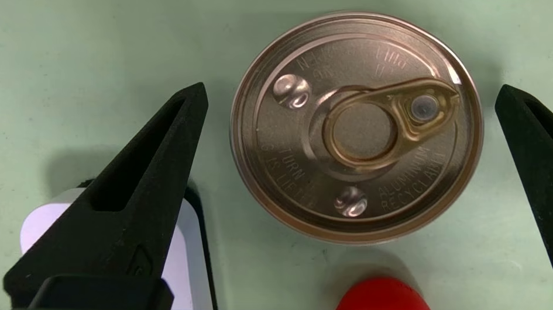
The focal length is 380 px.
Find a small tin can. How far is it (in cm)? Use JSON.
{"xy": [357, 122], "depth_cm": 10.2}
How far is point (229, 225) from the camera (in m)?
0.156
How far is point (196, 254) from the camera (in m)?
0.138
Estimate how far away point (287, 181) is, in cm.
10.8
